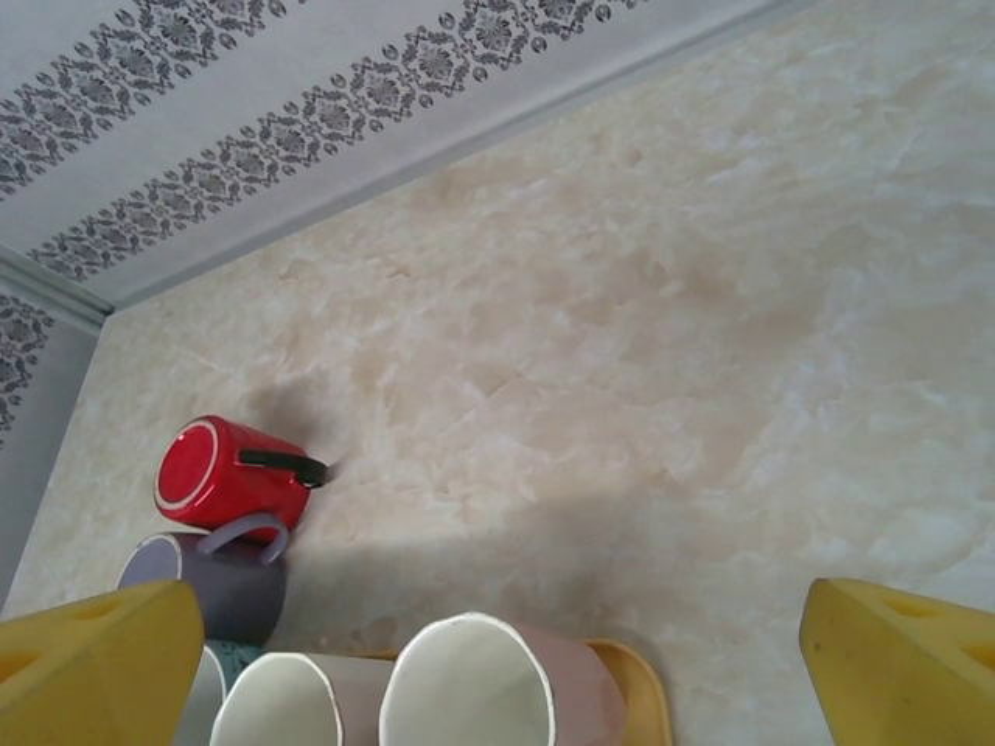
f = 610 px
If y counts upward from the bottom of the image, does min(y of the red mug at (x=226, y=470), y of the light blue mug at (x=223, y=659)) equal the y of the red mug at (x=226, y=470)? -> No.
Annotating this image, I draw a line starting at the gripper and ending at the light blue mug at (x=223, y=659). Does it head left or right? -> Left.
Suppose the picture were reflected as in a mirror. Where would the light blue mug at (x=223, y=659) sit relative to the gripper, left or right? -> Right.
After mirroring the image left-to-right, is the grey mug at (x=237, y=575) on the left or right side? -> Right.
